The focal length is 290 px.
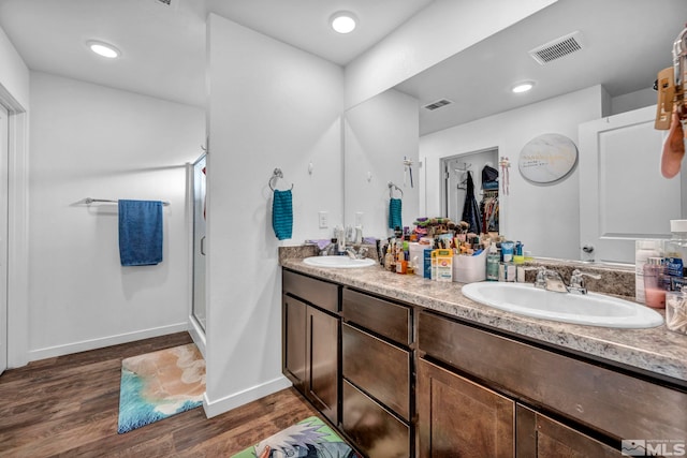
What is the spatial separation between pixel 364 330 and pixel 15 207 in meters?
2.91

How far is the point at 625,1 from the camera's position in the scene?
1073 mm

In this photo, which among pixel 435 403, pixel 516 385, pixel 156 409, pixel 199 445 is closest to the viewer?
pixel 516 385

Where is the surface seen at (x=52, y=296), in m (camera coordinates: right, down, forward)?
(-2.49, 0.58, 2.49)

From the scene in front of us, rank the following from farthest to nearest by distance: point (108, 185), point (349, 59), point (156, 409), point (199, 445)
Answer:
point (108, 185)
point (349, 59)
point (156, 409)
point (199, 445)

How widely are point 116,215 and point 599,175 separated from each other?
355 cm

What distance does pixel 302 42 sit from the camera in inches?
80.9

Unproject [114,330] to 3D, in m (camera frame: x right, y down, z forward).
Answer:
(-2.16, 0.96, 2.74)

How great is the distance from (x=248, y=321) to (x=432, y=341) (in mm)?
1304

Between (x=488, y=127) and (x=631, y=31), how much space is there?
1.82 feet

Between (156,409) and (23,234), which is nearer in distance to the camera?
(156,409)

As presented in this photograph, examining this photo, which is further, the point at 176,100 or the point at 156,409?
the point at 176,100

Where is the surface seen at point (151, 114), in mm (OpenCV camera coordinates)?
(-1903, -1141, 2891)

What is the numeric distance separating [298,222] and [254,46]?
1210 mm

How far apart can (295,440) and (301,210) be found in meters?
1.38

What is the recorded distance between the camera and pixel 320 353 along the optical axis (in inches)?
63.6

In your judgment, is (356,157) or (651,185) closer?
(651,185)

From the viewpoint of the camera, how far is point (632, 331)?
2.28 feet

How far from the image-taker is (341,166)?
93.2 inches

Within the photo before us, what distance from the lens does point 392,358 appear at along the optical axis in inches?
45.6

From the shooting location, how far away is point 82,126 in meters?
2.60

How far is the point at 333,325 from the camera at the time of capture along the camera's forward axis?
1505 millimetres

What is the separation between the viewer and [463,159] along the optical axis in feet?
5.17
